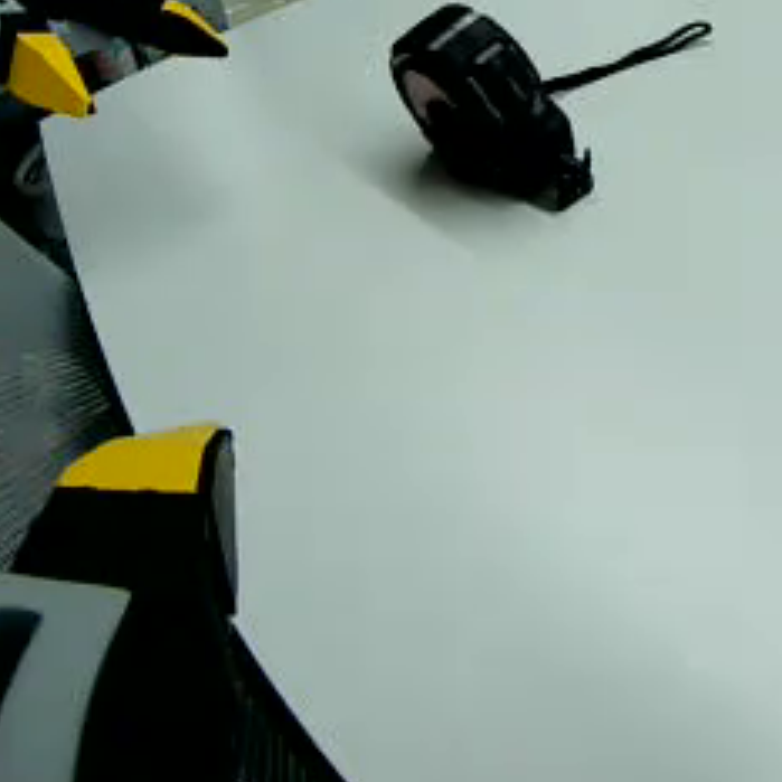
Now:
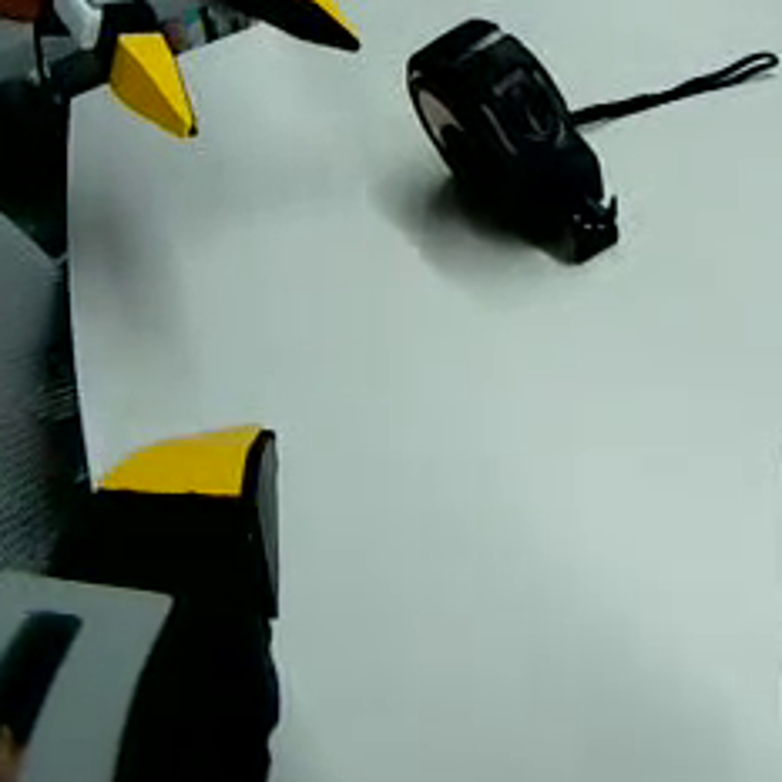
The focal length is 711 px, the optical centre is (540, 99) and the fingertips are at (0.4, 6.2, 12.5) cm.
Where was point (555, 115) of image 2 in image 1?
[531, 84]
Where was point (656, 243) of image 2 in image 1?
[627, 189]
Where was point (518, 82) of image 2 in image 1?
[497, 55]
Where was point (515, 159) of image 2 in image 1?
[501, 123]
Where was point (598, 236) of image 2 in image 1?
[577, 185]
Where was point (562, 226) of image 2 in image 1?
[545, 180]
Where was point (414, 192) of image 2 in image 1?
[400, 165]
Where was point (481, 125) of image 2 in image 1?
[468, 96]
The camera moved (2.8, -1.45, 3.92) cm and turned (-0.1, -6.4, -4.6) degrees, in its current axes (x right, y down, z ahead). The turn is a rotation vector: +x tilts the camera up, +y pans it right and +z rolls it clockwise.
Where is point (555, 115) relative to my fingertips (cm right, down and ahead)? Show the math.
In image 1: (531, 84)
Lens distortion: small
Corrected for the turn = (531, 84) rotated by (0.1, 6.4, 4.6) degrees = (612, 85)
Disparity in x = 612 - 555 = 57 px
Pixels from centre = 612 - 540 = 72 px
Depth = (focal length · move right - pixels from centre · move ahead) / disparity = (711 · 2.8 - 72 · 3.92) / 57 = (1990.8 - 282.24) / 57 = 1708.56 / 57 = 30.0 cm
Right of the camera = (x - centre x) · depth / focal length = (555 - 540) · 30.0 / 711 = 0.6 cm
Down from the camera = (y - centre y) · depth / focal length = (115 - 99) · 30.0 / 711 = 0.7 cm
Offset = (right, down, depth) - fingertips = (0.6, 0.7, 30.0) - (0.4, 6.2, 12.5) = (0.2, -5.5, 17.5) cm
Would the fingertips close on that exact spot? no
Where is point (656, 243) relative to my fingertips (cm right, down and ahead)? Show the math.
In image 1: (627, 189)
Lens distortion: small
Corrected for the turn = (627, 189) rotated by (0.1, 6.4, 4.6) degrees = (701, 200)
Disparity in x = 701 - 656 = 45 px
Pixels from centre = 701 - 540 = 161 px
Depth = (focal length · move right - pixels from centre · move ahead) / disparity = (711 · 2.8 - 161 · 3.92) / 45 = (1990.8 - 631.12) / 45 = 1359.68 / 45 = 30.2 cm
Right of the camera = (x - centre x) · depth / focal length = (656 - 540) · 30.2 / 711 = 4.9 cm
Down from the camera = (y - centre y) · depth / focal length = (243 - 99) · 30.2 / 711 = 6.1 cm
Offset = (right, down, depth) - fingertips = (4.9, 6.1, 30.2) - (0.4, 6.2, 12.5) = (4.5, -0.1, 17.7) cm
Would the fingertips close on that exact spot? no
